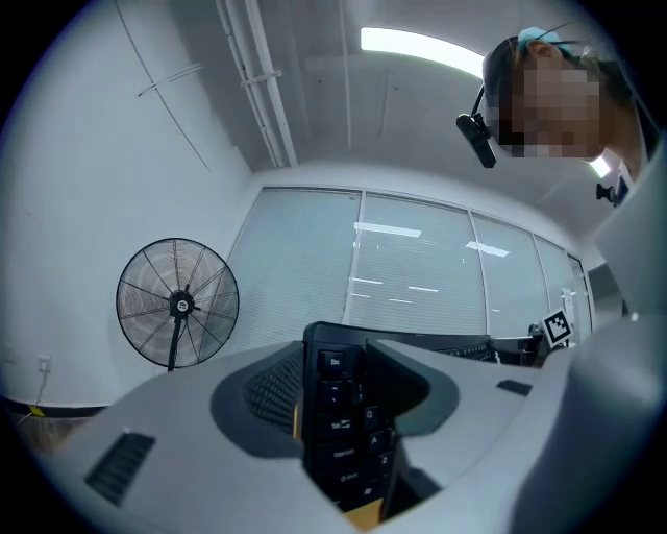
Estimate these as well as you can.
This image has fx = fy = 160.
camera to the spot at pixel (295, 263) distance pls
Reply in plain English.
It's roughly 1.2 m from the lens.
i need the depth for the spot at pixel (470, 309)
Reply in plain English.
0.9 m, roughly.
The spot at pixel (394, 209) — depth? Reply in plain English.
1.3 m from the camera.
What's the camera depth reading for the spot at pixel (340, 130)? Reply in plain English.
It's about 1.7 m away.
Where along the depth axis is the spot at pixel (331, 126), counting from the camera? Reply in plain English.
1.7 m or so.
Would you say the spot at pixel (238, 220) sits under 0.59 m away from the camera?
nope
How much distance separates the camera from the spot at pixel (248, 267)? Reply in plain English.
The depth is 1.2 m.
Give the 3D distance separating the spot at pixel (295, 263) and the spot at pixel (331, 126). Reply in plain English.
About 1.9 m, straight-line.
